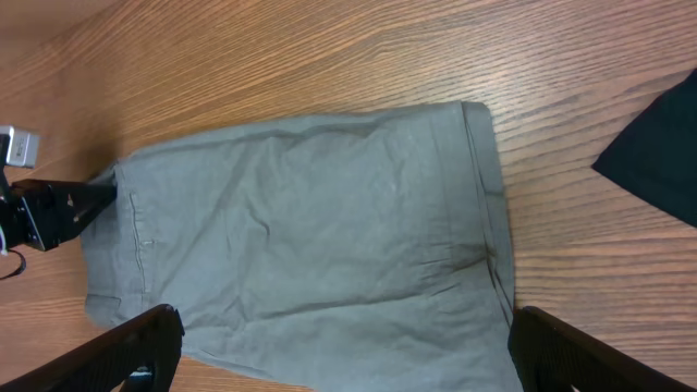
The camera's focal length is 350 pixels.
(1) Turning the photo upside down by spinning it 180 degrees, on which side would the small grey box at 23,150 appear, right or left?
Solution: Right
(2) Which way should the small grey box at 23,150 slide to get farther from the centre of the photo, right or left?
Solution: Left
